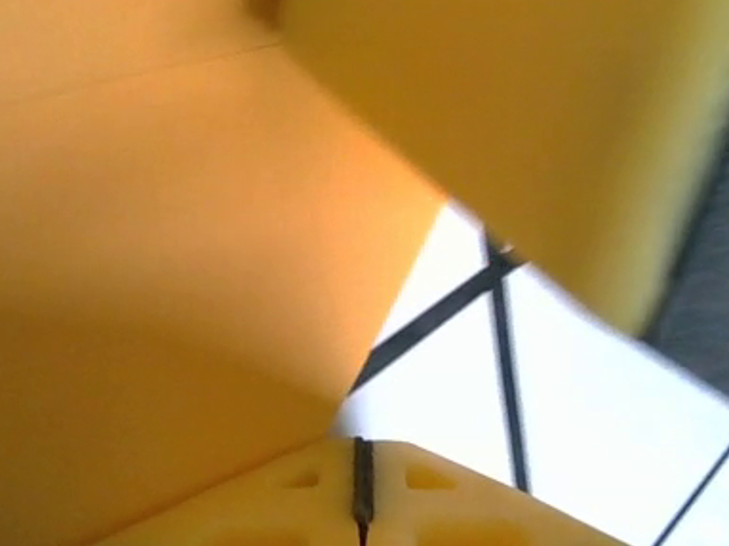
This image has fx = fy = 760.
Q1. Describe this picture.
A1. A blurry close-up shows large orange and yellow surfaces in front of a bright white area crossed by dark lines, with a yellow gripper part at the bottom.

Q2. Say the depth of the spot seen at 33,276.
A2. 6.2 cm

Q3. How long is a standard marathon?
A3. About 42.2 kilometres.

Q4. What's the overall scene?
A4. The view is mostly filled by large, blurry orange and yellow surfaces very near the camera. Between them is a bright white surface with dark straight lines, and a dark grey area shows at the right edge. A yellow part with a black strip in the middle, likely the gripper, sits at the bottom.

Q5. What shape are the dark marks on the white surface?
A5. They are long, thin, straight strips, two of which cross each other.

